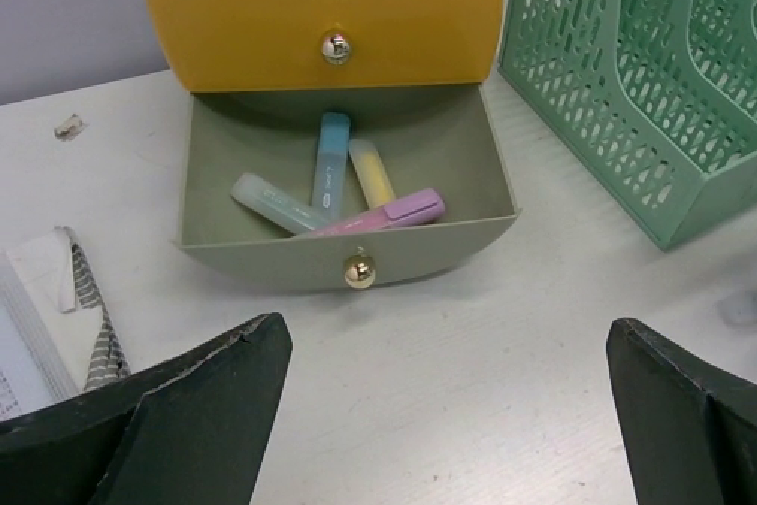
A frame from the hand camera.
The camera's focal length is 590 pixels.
(1) Which direction and how far sideways to align the fingertips with the pink highlighter, in mm?
Solution: 28 millimeters to the left
